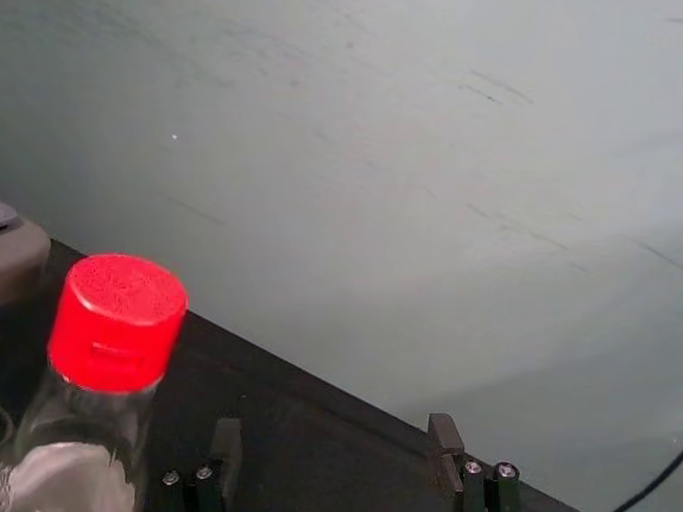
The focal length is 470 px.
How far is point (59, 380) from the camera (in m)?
0.11
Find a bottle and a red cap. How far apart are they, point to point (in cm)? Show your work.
Bottle: at (67, 482), depth ~ 12.2 cm
Red cap: at (121, 308), depth ~ 10.4 cm
Difference in the image plane ~ 5.3 cm
Depth difference = 12.2 - 10.4 = 1.8 cm
Total distance = sqrt(difference in the image plane**2 + depth difference**2) = sqrt(5.3**2 + 1.8**2) = 5.6 cm
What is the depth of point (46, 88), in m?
0.68
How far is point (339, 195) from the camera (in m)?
0.64
